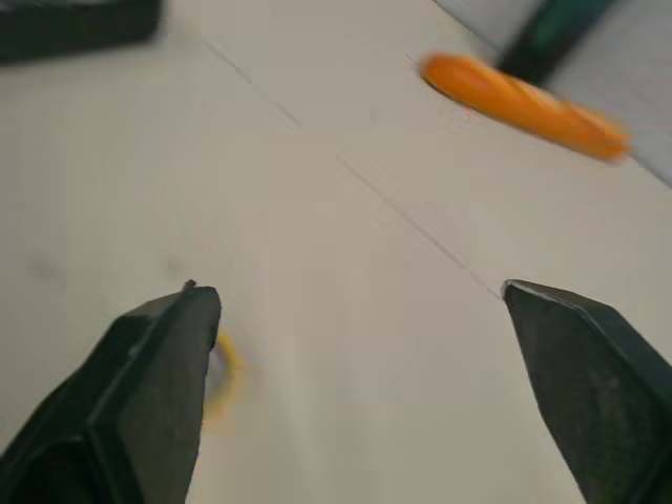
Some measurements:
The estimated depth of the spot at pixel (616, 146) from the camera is 45.7 centimeters.
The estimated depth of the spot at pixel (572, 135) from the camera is 44.3 centimeters.
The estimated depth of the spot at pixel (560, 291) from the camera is 8.2 centimeters.
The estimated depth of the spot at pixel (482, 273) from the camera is 28.6 centimeters.
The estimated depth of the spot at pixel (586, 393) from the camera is 6.9 centimeters.
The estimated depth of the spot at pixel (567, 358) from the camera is 7.4 centimeters.
